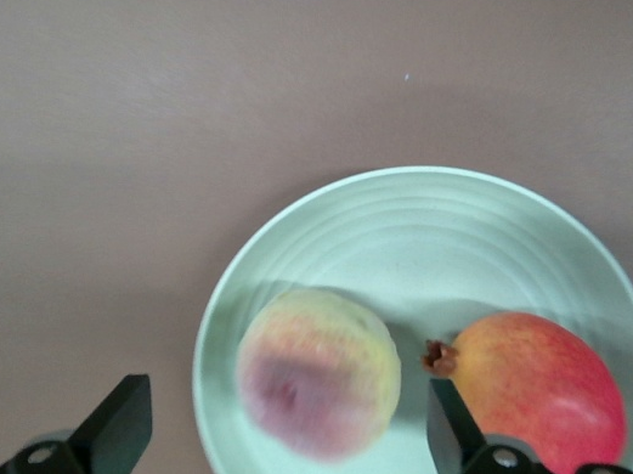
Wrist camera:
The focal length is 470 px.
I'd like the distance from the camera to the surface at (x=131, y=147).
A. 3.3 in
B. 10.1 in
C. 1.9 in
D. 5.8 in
B. 10.1 in
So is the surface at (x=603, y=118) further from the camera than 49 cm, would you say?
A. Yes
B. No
B. No
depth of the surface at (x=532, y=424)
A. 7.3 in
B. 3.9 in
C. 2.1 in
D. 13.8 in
A. 7.3 in
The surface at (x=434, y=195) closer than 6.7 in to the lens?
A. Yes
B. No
B. No
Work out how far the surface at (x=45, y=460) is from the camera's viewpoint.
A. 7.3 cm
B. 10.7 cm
B. 10.7 cm
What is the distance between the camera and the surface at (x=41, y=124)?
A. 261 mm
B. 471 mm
A. 261 mm
